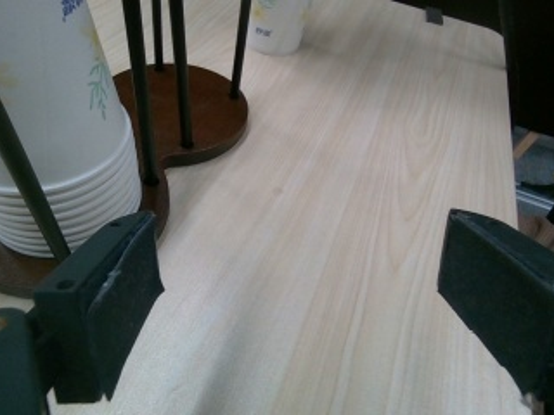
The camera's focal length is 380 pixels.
camera range to the surface at (180, 225) (m): 0.21
foreground pick, the surface at (11, 324) vs the surface at (369, 384): surface at (11, 324)
nearer the camera, the surface at (83, 267) or the surface at (385, 54): surface at (83, 267)
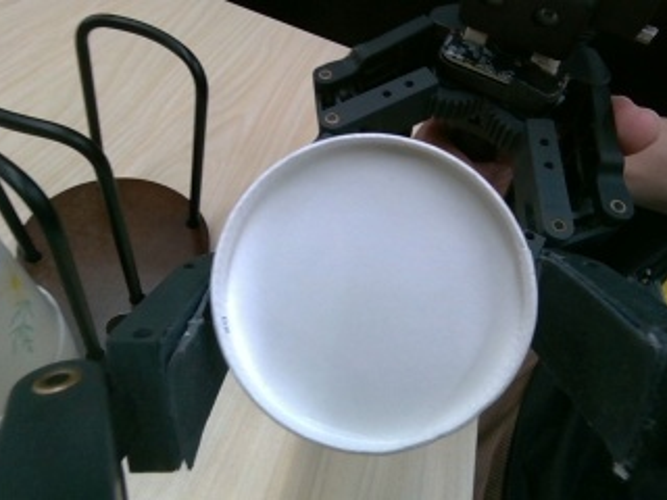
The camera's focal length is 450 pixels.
camera range to the surface at (263, 159) (m): 0.37
foreground pick, the surface at (438, 451) vs the surface at (413, 307): surface at (413, 307)
